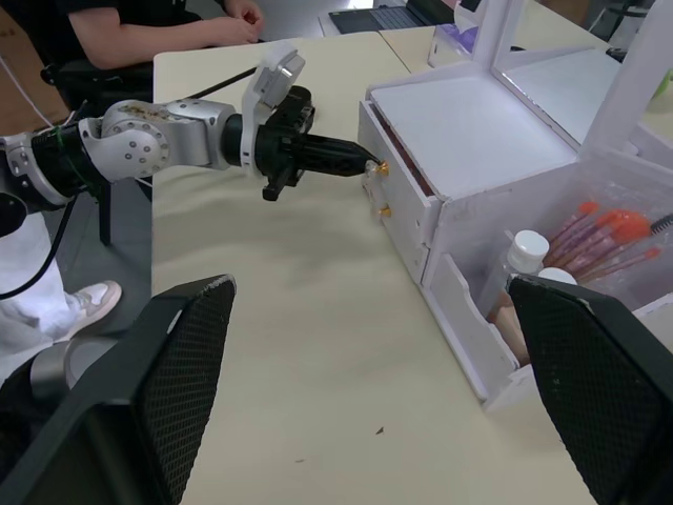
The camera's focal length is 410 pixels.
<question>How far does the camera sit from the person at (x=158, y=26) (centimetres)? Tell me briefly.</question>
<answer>The person at (x=158, y=26) lies at roughly 98.9 centimetres from the camera.</answer>
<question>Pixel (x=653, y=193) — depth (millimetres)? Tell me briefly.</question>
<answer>The z-distance from the camera to pixel (x=653, y=193) is 292 millimetres.</answer>
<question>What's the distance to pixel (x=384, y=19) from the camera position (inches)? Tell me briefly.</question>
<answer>The camera sees pixel (x=384, y=19) at a depth of 46.1 inches.</answer>
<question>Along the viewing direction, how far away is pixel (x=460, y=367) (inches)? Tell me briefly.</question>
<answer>Pixel (x=460, y=367) appears at a camera distance of 13.2 inches.</answer>
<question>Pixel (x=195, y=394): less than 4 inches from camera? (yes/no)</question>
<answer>yes</answer>
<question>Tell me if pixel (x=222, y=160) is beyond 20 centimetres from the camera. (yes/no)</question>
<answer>yes</answer>
